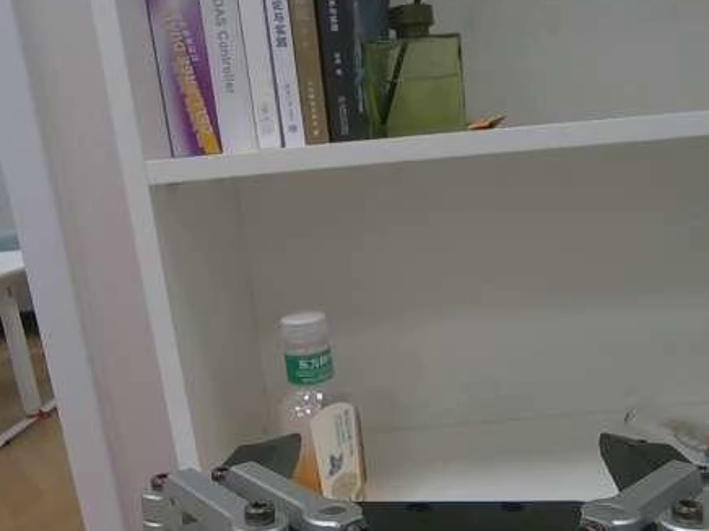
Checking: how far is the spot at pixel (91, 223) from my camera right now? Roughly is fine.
78 centimeters

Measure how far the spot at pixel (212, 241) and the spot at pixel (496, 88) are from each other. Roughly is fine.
35 centimeters

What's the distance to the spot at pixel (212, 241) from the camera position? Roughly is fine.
64 centimeters

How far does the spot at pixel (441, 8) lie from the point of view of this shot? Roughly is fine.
69 centimeters

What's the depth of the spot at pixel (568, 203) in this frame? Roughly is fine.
71 centimeters

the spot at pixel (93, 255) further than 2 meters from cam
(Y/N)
N

